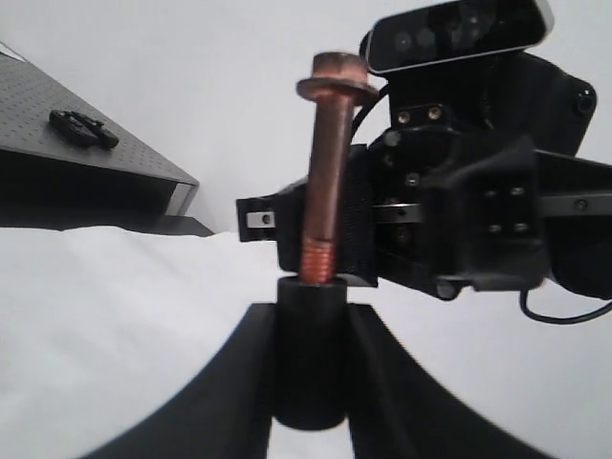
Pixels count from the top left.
**Question:** Estimate the camera's range to the point at (340, 176).
**Answer:** About 11.5 cm.

**Question:** Out of the black sleeve at pixel (309, 372) and the point at (33, 82), which is closer in?
**Answer:** The black sleeve at pixel (309, 372).

**Question:** Find the distance between the point at (162, 120) and the camera.
**Answer:** About 103.1 cm.

**Question:** How far away from the viewer does the copper bolt at pixel (328, 183) sit?
**Answer:** About 11.4 cm.

**Question:** How far does the point at (145, 413) lie from the point of view of this shot?
**Answer:** About 38.2 cm.

**Question:** The point at (192, 432) and the point at (556, 413): which is further from the camera?
**Answer:** The point at (556, 413).

